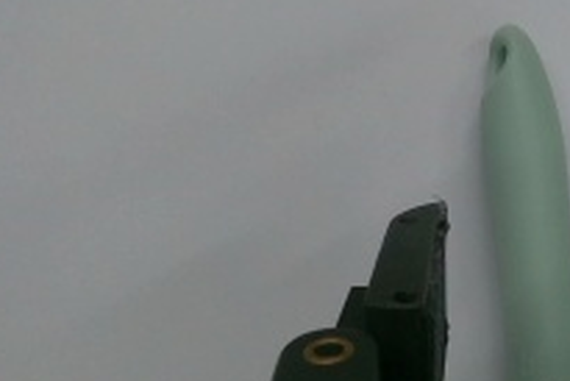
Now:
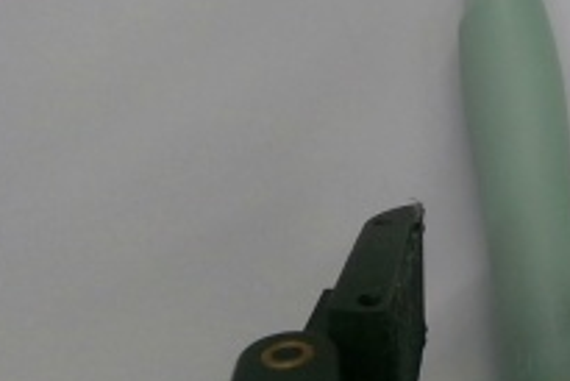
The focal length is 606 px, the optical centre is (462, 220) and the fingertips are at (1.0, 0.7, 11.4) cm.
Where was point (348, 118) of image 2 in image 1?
[383, 168]
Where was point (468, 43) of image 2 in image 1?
[487, 115]
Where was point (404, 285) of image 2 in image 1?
[436, 282]
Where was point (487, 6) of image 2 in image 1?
[505, 87]
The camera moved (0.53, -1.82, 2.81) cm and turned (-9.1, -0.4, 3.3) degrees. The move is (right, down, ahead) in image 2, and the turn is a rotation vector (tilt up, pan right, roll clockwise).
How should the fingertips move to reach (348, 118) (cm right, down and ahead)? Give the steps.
Match in image 1: (383, 168)
Lens distortion: small
Corrected for the turn = (383, 168) rotated by (9.1, 0.4, -3.3) degrees = (380, 74)
Shift in y = 74 - 118 = -44 px
Pixels from centre = 74 - 220 = -146 px
Depth = (focal length * move down - pixels from centre * move ahead) / shift = (606 * (-1.82) - (-146) * 2.81) / (-44) = (-1102.92 - (-410.26)) / (-44) = -692.66 / (-44) = 15.7 cm
Right of the camera = (x - centre x) * depth / focal length = (348 - 462) * 15.7 / 606 = -3.0 cm
Down from the camera = (y - centre y) * depth / focal length = (118 - 220) * 15.7 / 606 = -2.6 cm
Offset = (right, down, depth) - fingertips = (-3.0, -2.6, 15.7) - (1.0, 0.7, 11.4) = (-4.0, -3.3, 4.3) cm
Is that point where the fingertips would close? no
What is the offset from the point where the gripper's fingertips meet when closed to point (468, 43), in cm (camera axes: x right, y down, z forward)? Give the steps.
Match in image 1: (487, 115)
Lens distortion: small
Corrected for the turn = (487, 115) rotated by (9.1, 0.4, -3.3) degrees = (483, 11)
Shift in y = 11 - 43 = -32 px
Pixels from centre = 11 - 220 = -209 px
Depth = (focal length * move down - pixels from centre * move ahead) / shift = (606 * (-1.82) - (-209) * 2.81) / (-32) = (-1102.92 - (-587.29)) / (-32) = -515.63 / (-32) = 16.1 cm
Right of the camera = (x - centre x) * depth / focal length = (468 - 462) * 16.1 / 606 = 0.2 cm
Down from the camera = (y - centre y) * depth / focal length = (43 - 220) * 16.1 / 606 = -4.7 cm
Offset = (right, down, depth) - fingertips = (0.2, -4.7, 16.1) - (1.0, 0.7, 11.4) = (-0.8, -5.4, 4.7) cm
Is that point where the fingertips would close? no
